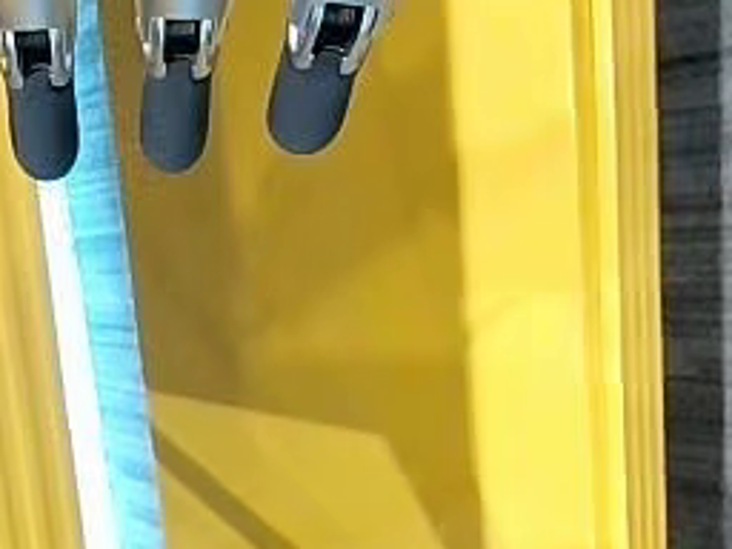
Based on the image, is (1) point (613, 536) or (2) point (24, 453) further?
(1) point (613, 536)

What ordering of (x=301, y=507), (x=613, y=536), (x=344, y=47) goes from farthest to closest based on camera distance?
1. (x=301, y=507)
2. (x=613, y=536)
3. (x=344, y=47)

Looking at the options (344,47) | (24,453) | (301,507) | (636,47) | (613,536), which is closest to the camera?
(344,47)

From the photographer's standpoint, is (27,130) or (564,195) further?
(564,195)

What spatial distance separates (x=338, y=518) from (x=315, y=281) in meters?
0.16

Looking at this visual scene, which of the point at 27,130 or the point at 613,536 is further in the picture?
the point at 613,536

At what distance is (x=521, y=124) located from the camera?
42.6 cm

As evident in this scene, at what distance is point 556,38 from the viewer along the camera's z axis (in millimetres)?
403

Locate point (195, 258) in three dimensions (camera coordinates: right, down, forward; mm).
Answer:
(-120, -12, 643)

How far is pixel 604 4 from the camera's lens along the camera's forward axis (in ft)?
1.28

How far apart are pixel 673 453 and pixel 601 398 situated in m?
0.21

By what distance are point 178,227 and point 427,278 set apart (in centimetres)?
23.3

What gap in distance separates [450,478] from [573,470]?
78mm

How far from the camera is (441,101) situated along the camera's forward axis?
454mm

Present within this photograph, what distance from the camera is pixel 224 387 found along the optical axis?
0.65m

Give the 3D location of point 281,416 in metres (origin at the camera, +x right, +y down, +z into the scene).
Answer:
(-0.056, 0.095, 0.609)

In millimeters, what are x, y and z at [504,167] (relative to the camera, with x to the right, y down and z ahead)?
(59, -48, 438)

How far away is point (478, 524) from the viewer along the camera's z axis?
505 millimetres

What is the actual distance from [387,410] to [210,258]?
0.18m

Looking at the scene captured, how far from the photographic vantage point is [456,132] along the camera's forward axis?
0.45m

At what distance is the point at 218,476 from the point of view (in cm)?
69.1

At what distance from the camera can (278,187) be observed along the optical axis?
55.7cm

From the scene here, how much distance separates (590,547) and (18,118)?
0.38m
